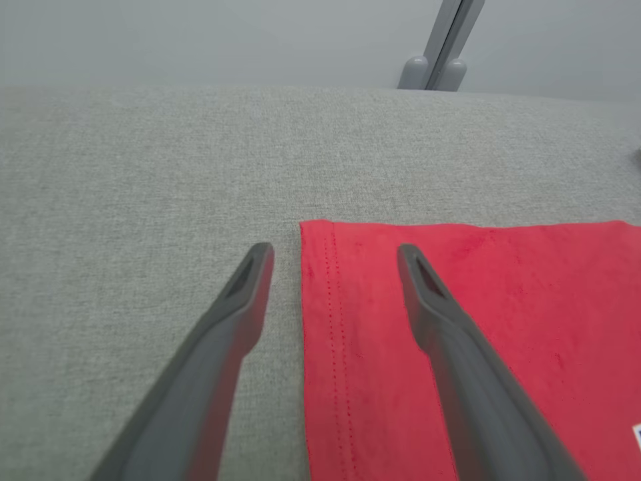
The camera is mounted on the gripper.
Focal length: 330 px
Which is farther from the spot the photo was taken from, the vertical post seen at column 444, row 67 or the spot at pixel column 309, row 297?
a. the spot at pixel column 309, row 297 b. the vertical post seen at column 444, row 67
b
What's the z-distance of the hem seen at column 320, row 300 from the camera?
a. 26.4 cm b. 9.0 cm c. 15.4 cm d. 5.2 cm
c
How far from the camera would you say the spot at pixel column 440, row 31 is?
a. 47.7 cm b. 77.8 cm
a
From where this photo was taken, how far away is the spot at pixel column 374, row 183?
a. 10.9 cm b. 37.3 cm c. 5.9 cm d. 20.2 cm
d
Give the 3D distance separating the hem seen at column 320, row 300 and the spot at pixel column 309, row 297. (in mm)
6 mm.
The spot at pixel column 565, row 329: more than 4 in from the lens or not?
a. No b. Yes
b
